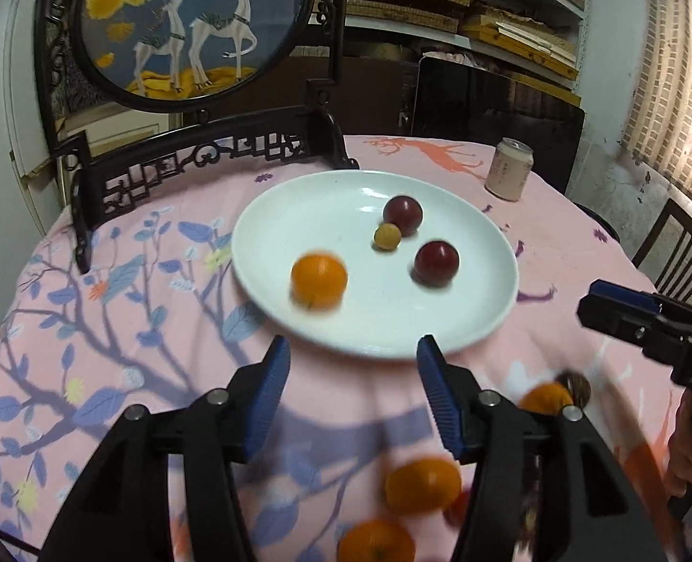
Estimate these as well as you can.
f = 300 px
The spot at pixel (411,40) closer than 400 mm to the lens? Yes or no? No
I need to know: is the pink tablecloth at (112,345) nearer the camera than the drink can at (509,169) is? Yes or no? Yes
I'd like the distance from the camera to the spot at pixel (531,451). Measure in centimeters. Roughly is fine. Roughly 6 cm.
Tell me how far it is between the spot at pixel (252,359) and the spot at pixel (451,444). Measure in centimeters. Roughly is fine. Around 15 cm.
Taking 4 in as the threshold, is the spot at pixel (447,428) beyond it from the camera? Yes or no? No
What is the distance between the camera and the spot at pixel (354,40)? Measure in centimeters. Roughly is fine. It's 87 cm away.
